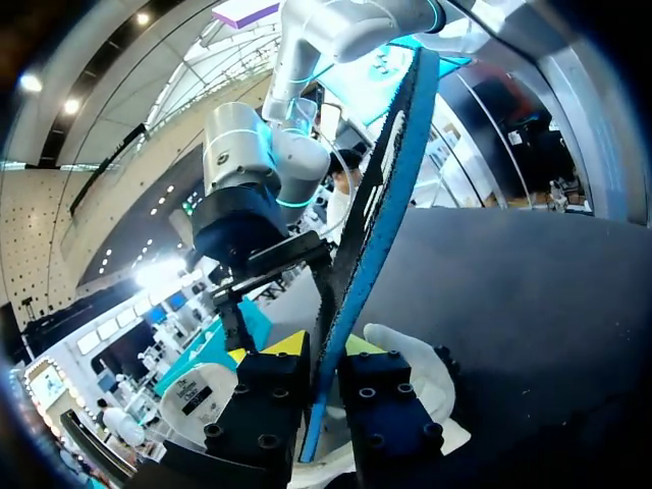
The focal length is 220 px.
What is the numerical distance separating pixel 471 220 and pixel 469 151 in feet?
5.469

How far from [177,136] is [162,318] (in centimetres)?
483.3

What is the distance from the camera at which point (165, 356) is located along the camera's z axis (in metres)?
3.647

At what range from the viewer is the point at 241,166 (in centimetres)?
21.0

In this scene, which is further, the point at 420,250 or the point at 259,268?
the point at 420,250

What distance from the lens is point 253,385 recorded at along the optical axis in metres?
0.065

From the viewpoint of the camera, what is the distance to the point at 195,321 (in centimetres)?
477.4

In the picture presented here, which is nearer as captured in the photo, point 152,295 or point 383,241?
point 383,241

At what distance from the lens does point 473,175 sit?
145.2 centimetres

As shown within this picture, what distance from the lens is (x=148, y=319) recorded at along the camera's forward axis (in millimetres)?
4056

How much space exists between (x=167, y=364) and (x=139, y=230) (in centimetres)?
398.0

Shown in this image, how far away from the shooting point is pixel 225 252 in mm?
169

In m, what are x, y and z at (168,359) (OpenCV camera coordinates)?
(-3.705, 2.612, 3.643)

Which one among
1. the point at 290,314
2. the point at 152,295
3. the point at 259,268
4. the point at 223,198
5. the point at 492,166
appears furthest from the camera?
the point at 152,295

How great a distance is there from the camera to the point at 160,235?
5343 millimetres

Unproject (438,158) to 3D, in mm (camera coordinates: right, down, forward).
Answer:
(1391, -1108, 2191)

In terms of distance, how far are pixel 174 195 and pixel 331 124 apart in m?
4.984

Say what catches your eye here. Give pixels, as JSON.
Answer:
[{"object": "dark table", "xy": [530, 295]}, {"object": "insole", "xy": [379, 194]}, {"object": "white shoe", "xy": [413, 362]}]
